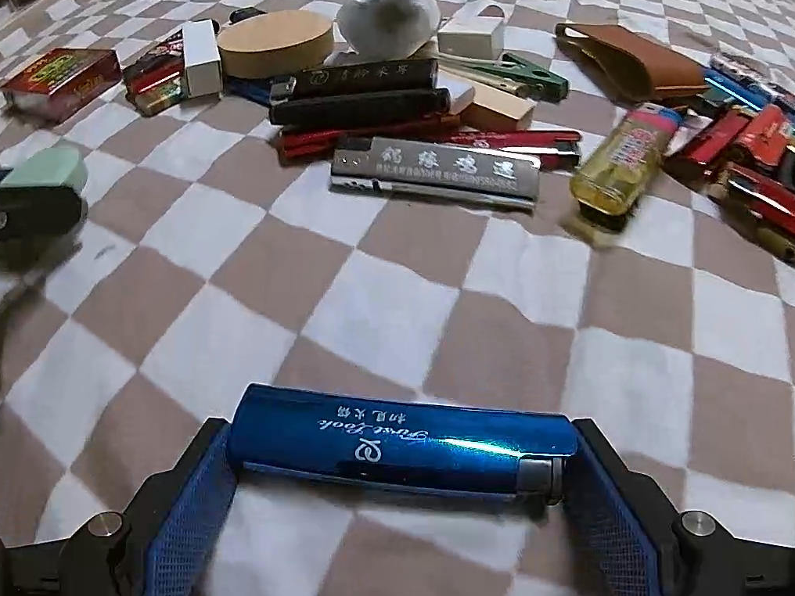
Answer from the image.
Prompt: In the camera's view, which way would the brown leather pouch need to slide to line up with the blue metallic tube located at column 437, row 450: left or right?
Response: left

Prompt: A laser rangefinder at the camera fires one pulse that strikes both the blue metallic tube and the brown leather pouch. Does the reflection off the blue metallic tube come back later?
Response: no

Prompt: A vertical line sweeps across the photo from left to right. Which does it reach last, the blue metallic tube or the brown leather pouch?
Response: the brown leather pouch

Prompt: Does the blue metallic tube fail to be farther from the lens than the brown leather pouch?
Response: yes

